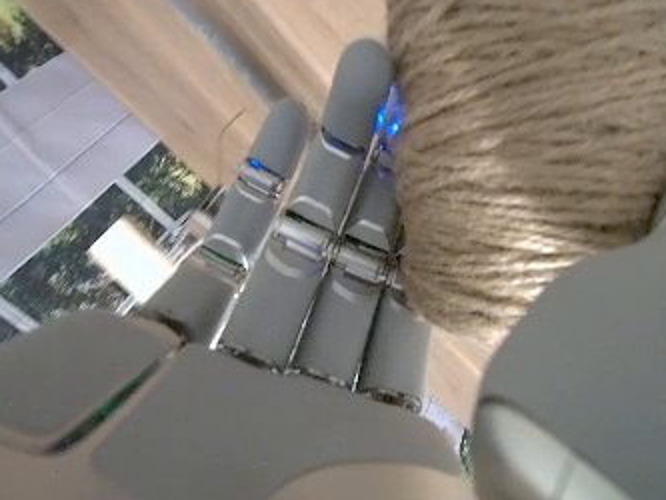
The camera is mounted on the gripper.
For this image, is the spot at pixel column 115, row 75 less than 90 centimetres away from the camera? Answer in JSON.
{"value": true}
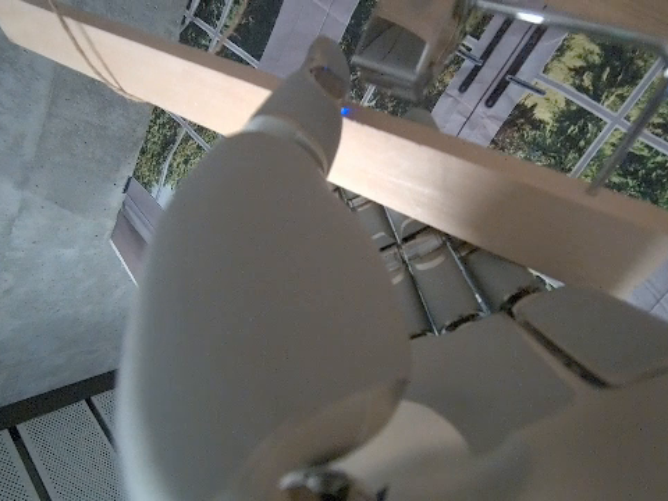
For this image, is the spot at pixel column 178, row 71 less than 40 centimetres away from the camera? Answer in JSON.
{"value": true}
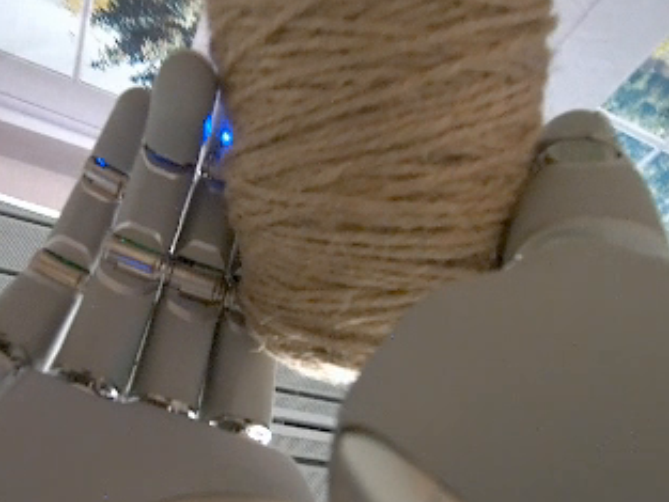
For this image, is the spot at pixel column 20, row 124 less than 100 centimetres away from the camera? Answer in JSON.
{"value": true}
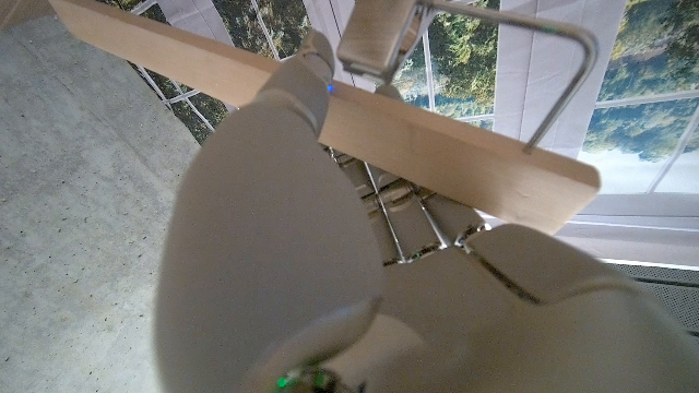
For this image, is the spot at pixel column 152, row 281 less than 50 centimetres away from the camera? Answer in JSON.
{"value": false}
